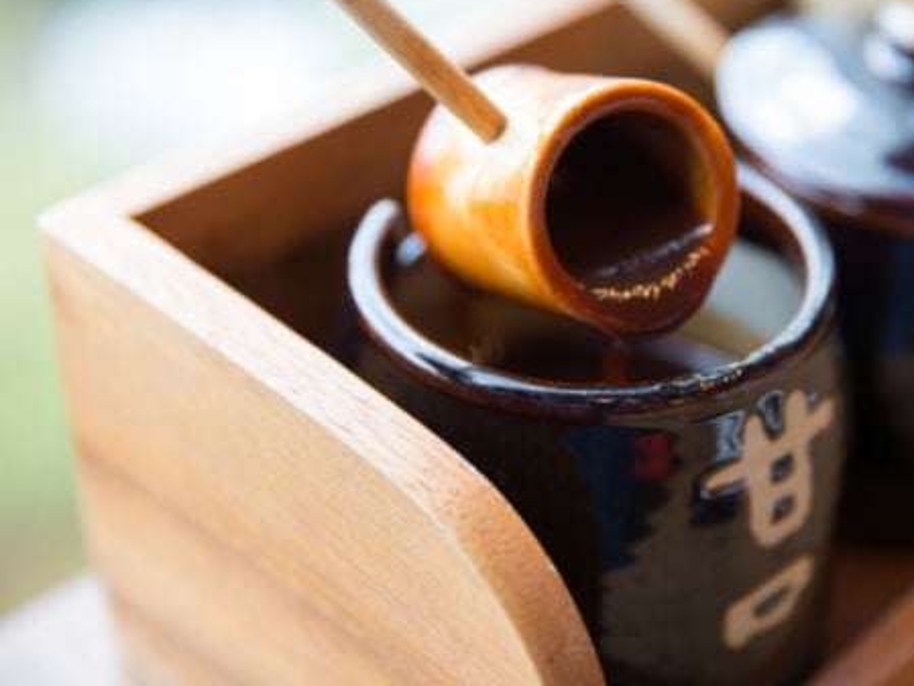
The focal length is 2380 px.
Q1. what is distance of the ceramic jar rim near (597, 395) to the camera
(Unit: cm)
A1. 40.5

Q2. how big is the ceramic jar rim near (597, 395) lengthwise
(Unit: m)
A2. 0.080

